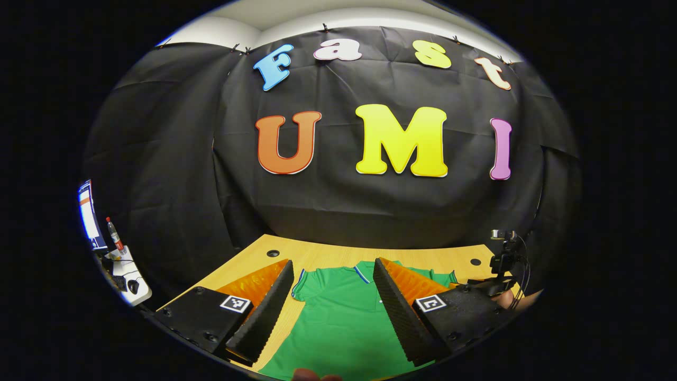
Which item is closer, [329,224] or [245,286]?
[245,286]

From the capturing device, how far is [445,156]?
0.507 metres

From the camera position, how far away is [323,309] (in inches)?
12.96

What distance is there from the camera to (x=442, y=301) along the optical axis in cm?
5.9

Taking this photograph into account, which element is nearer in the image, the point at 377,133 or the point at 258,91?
the point at 377,133

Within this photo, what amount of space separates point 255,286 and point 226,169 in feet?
2.563

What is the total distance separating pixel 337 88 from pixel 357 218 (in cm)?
59.7

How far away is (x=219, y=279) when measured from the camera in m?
0.377

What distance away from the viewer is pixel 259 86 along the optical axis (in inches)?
25.11

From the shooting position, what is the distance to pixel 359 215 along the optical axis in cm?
62.8

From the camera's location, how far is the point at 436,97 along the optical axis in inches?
18.38

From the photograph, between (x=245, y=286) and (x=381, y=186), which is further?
(x=381, y=186)

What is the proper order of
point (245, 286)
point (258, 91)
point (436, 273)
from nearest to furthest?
point (245, 286) → point (436, 273) → point (258, 91)

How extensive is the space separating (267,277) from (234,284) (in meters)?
0.028

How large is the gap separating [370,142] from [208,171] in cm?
74.3

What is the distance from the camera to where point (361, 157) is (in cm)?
58.8

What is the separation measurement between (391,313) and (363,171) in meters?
0.547

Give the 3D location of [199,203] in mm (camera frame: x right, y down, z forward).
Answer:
(-639, 47, 596)

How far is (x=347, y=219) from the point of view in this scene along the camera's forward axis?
64.5 cm

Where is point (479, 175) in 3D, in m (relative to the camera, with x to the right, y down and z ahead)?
(0.547, -0.083, 0.473)

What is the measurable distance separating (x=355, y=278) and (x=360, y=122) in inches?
23.56

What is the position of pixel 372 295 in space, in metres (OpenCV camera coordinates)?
(0.097, 0.311, 0.380)

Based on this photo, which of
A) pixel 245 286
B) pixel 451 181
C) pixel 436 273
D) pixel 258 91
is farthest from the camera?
pixel 258 91
